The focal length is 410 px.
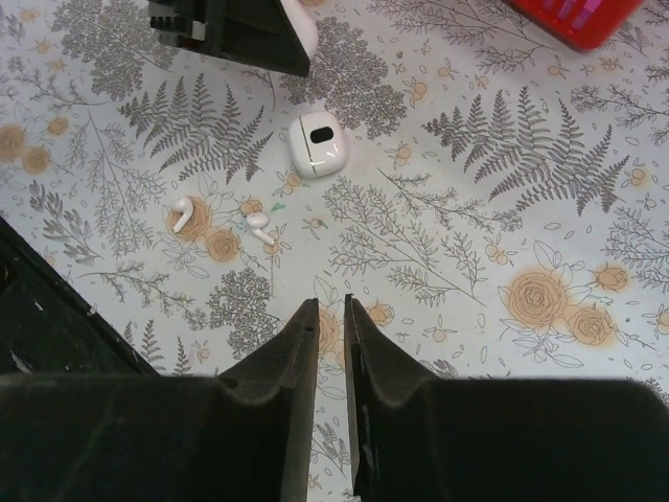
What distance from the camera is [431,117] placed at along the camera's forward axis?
342 mm

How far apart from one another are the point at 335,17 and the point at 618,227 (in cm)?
29.7

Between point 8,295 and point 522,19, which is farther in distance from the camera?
point 8,295

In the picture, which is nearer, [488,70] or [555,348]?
[555,348]

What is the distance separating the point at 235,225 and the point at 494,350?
0.753 feet

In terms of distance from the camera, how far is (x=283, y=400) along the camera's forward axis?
63mm

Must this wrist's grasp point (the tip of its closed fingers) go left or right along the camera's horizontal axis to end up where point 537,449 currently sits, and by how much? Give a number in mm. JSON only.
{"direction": "right", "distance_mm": 17}

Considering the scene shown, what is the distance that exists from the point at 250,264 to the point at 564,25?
1.024ft

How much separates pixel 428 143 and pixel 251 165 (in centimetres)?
15.1

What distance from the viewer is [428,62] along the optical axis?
351 millimetres

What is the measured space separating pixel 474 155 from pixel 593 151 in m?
0.09

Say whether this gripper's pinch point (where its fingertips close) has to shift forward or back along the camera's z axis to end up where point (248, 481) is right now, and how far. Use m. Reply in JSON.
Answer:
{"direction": "back", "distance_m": 0.098}

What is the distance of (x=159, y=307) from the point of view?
0.35 metres

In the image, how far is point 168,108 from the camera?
380 mm

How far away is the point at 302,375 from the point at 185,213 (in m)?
0.30

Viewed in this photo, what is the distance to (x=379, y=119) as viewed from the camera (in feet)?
1.14

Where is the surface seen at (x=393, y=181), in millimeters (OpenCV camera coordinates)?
(48, -61, 337)

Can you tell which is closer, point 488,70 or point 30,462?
point 30,462

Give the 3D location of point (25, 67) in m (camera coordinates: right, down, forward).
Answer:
(-0.315, -0.192, 0.414)

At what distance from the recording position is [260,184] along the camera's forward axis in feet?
1.16

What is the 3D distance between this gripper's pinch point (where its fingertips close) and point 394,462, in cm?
9.7

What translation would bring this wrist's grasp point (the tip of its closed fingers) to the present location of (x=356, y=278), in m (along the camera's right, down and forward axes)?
(0.019, -0.001, 0.178)

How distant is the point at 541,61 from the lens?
33.6 cm

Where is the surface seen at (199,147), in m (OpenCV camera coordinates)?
(-0.122, -0.097, 0.368)

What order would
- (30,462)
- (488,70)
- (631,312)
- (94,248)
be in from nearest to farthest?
(30,462)
(631,312)
(488,70)
(94,248)

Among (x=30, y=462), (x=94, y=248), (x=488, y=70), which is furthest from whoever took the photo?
(x=94, y=248)

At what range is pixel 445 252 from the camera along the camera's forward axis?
0.32 metres
